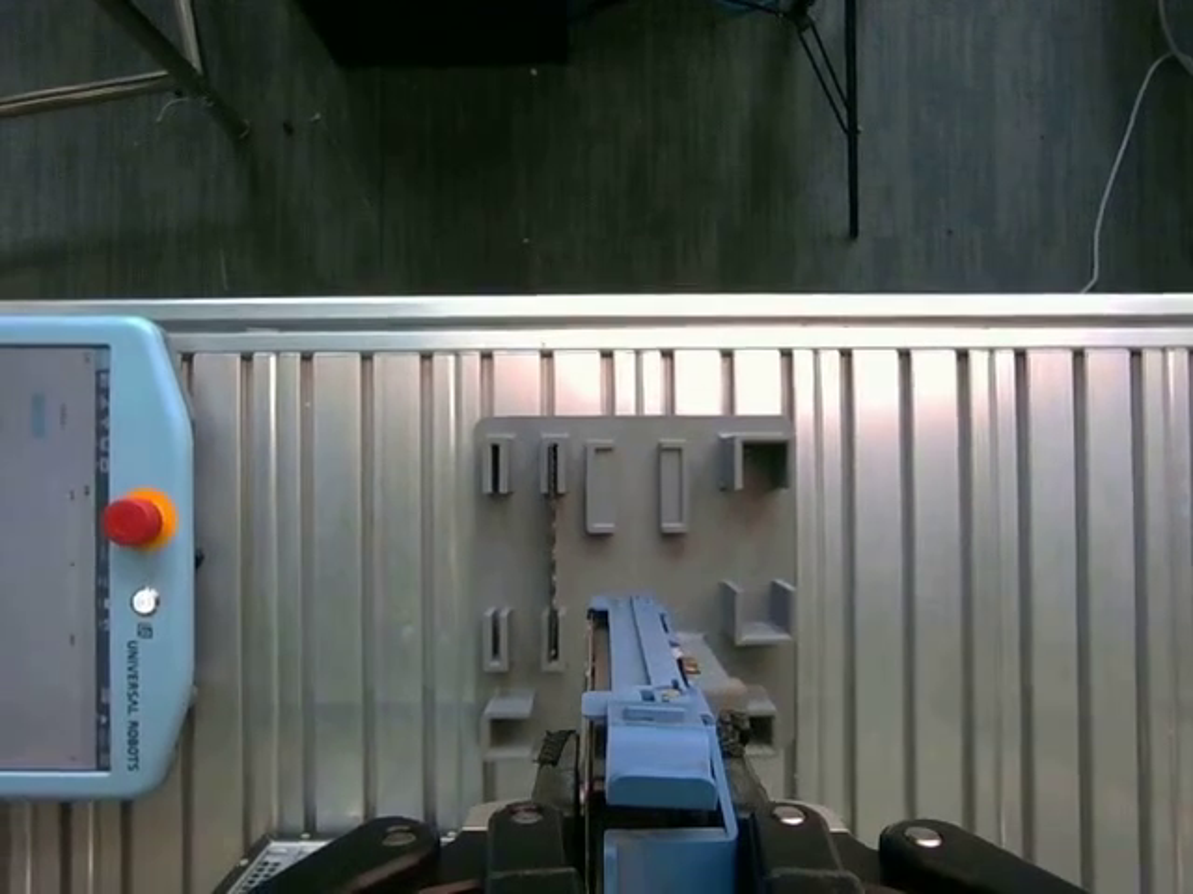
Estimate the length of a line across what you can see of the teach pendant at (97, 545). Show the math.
True size ≈ 29.0 cm
Edges: (97, 317), (97, 798)
Size in pixels = 798 − 317 = 481 px
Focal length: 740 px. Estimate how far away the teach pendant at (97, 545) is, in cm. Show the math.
Distance from the camera = focal length × true size ÷ size in pixels = 740 × 29.0 ÷ 481 = 44.6 cm
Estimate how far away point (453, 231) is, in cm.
131.5
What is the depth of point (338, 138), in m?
1.314
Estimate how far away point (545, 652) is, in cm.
45.5
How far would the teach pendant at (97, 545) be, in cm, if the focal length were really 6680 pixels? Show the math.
Distance from the camera = focal length × true size ÷ size in pixels = 6680 × 29.0 ÷ 481 = 402.7 cm
